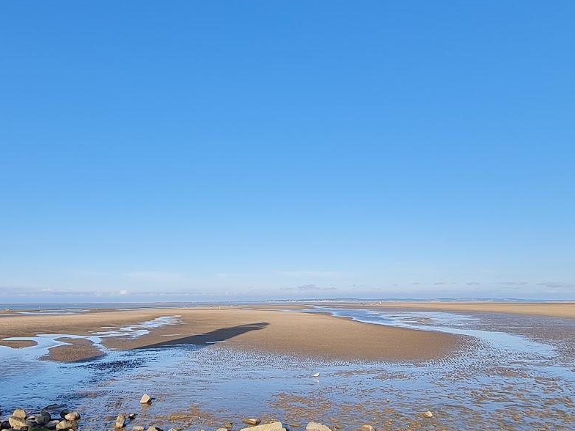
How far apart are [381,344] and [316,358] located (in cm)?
728

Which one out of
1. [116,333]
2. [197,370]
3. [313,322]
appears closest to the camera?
[197,370]

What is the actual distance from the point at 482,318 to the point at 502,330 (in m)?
15.2

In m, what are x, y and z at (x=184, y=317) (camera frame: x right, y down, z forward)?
(-13.24, 13.05, 59.21)

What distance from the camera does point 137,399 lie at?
1535cm

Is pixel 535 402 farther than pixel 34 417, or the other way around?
pixel 535 402

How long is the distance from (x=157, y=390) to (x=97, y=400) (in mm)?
2298

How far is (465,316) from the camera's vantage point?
198ft

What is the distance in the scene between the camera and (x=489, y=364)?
2367 centimetres

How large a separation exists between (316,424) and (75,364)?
15.1m

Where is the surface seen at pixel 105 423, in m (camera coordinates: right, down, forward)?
(-5.07, 5.82, 12.67)

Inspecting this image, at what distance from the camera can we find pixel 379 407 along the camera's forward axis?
15104 mm

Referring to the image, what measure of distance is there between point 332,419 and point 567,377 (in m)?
12.2

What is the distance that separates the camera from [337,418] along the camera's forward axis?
13.6 m

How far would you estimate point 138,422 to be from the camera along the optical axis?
12745 mm

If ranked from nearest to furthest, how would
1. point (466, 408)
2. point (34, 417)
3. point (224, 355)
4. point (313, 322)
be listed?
point (34, 417), point (466, 408), point (224, 355), point (313, 322)

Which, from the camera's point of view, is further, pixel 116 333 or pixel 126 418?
pixel 116 333

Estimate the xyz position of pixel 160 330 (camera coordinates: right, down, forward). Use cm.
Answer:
(-1083, 993, 3942)

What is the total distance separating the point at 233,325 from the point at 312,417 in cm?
3102

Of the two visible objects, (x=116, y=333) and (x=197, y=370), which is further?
(x=116, y=333)

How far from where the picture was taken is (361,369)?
21478 millimetres

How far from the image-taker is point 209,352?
26381 mm

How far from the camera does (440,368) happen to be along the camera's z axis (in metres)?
22.2
